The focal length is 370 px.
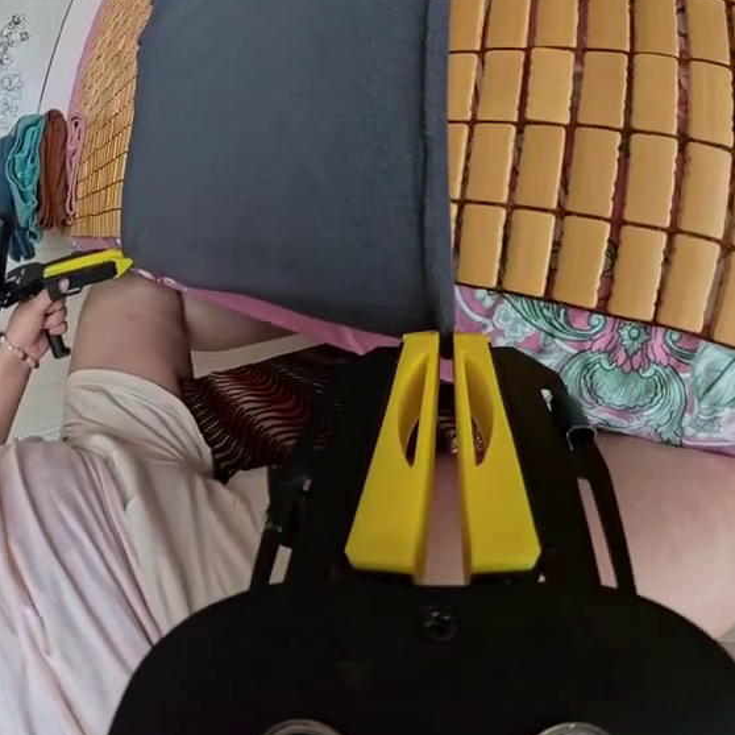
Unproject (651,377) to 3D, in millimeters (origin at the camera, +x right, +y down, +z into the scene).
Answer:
(120, 7, 127)

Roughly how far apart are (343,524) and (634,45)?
0.197m

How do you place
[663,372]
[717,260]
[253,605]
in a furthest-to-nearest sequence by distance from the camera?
1. [663,372]
2. [717,260]
3. [253,605]

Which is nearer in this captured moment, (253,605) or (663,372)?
(253,605)

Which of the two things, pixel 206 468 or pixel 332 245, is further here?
pixel 206 468

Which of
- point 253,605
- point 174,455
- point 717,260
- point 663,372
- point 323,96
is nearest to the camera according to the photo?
point 253,605

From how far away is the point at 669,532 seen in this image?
0.367 feet

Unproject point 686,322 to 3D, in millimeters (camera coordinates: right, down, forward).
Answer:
(123, -15, 107)

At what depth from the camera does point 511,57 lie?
0.119m

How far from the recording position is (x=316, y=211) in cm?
20.0

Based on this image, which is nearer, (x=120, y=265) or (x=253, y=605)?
(x=253, y=605)

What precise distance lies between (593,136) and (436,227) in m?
0.080

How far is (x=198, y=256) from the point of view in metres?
0.305

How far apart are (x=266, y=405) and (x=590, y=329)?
0.366 metres

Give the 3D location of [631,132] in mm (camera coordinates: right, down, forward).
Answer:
(101, -93, 101)

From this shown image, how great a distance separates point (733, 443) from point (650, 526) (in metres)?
0.063

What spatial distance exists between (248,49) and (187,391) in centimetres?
36.4

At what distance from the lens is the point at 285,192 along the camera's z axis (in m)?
0.212

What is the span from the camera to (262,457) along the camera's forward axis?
14.55 inches

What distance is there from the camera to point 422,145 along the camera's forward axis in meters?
0.153

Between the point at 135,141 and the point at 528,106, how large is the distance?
1.470 ft

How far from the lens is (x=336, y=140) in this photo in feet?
0.590

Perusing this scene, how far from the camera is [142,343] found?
445mm
